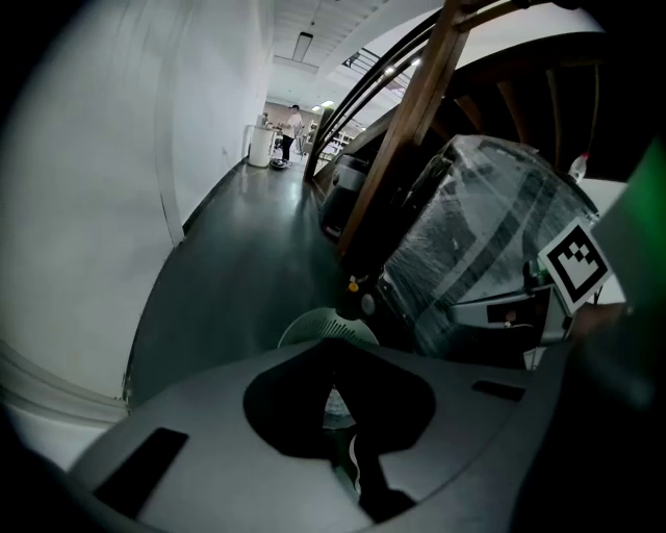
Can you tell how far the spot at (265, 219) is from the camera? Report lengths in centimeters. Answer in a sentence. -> The range from the camera to the spot at (265, 219) is 134.6cm.
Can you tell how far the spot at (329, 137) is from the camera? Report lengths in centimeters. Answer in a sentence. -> The range from the camera to the spot at (329, 137) is 177.1cm.
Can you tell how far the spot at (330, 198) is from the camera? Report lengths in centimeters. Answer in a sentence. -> The range from the camera to the spot at (330, 198) is 135.3cm.
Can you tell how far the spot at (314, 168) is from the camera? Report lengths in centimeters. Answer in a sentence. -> The range from the camera to the spot at (314, 168) is 244.8cm.
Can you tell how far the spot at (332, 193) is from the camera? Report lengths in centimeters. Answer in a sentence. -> The range from the camera to the spot at (332, 193) is 131.5cm.
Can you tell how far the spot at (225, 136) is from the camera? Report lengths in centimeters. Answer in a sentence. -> The range from the camera to the spot at (225, 136) is 129.3cm.
